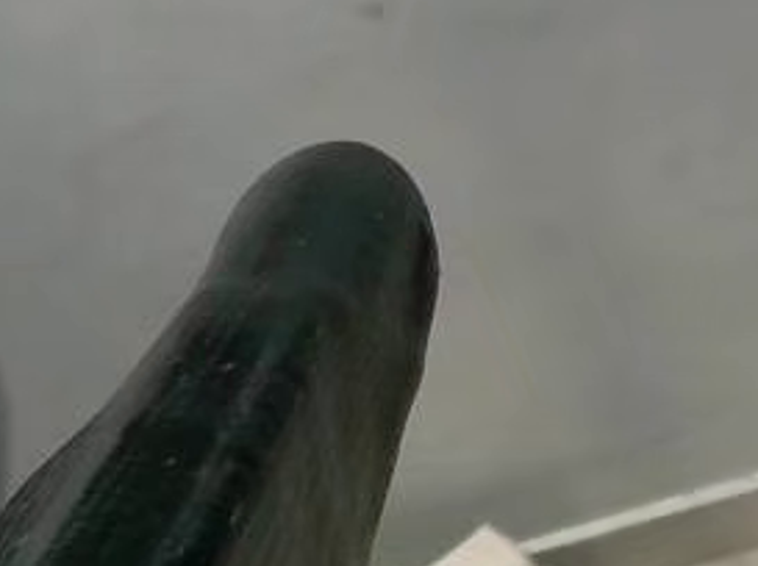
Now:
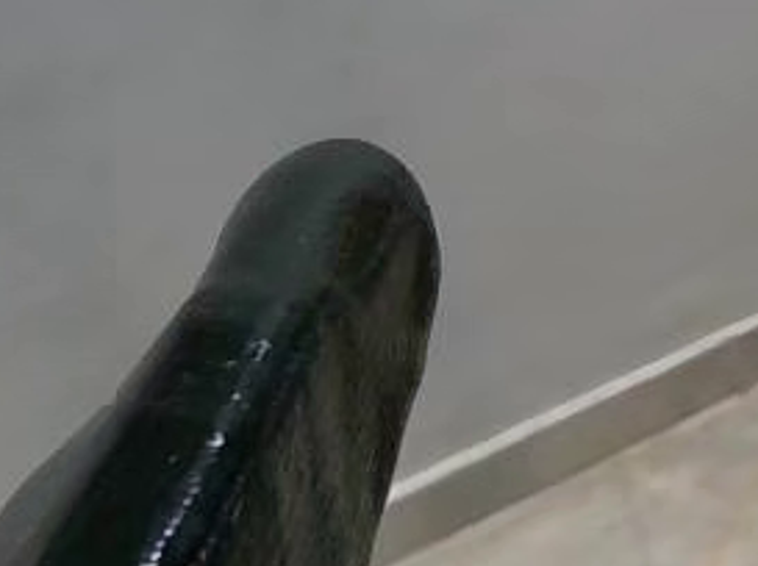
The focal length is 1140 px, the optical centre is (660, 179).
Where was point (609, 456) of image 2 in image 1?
out of view
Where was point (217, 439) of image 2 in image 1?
on the gripper
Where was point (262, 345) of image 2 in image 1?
on the gripper
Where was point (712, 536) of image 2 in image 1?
out of view
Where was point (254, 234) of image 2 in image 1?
on the gripper
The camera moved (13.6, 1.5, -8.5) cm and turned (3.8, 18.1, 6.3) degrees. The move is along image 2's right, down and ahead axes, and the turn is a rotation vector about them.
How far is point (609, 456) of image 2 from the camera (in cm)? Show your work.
In image 1: out of view, so can't triangulate
Estimated depth ≈ 128.2 cm
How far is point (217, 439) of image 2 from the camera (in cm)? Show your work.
In image 1: it moves with the camera, so can't triangulate
Estimated depth ≈ 6.3 cm
